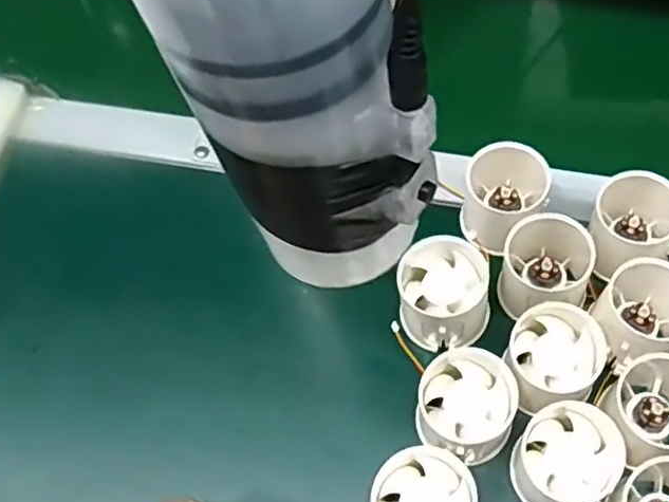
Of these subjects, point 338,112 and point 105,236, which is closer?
point 338,112

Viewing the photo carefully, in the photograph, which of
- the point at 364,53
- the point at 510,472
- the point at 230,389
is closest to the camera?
the point at 364,53

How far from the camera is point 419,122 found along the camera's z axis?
16.7cm

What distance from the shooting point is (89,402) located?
443 millimetres

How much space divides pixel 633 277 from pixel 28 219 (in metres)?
0.389

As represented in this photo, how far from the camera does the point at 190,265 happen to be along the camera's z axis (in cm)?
46.2

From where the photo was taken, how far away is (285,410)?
41.8 centimetres

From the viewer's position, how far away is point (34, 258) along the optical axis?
474 mm

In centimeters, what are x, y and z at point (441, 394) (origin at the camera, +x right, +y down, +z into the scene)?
(5.9, 7.8, 35.9)

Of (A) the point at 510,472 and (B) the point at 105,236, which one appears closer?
(A) the point at 510,472

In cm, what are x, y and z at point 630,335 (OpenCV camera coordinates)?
(16.6, 4.7, 35.8)

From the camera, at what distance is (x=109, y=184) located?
478mm

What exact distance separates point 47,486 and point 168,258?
0.153m

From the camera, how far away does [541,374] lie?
35.9cm

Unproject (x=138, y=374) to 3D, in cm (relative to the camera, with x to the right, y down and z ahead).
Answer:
(-11.8, 7.9, 44.7)

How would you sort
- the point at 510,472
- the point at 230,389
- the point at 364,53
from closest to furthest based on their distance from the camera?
the point at 364,53
the point at 510,472
the point at 230,389

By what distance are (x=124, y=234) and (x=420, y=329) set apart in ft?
0.675

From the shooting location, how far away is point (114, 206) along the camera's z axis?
474 mm

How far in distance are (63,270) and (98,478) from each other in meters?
0.134

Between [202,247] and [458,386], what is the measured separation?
19.7 centimetres

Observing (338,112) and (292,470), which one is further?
(292,470)

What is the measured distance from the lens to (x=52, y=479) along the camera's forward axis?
1.398ft

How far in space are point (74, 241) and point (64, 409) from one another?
107 mm
